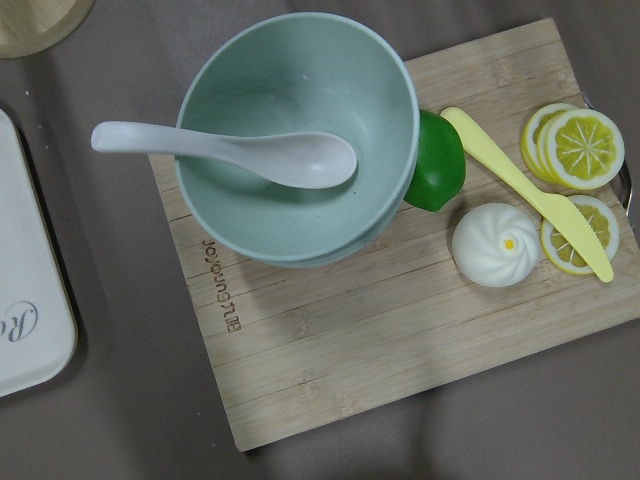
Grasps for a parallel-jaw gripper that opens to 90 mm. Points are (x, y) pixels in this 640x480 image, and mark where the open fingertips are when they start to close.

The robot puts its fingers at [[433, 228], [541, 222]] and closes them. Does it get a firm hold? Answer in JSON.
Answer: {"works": true}

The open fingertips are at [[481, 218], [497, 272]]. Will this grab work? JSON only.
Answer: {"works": false, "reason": "too_narrow"}

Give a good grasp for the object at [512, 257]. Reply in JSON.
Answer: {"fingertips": [[480, 191], [498, 300]]}

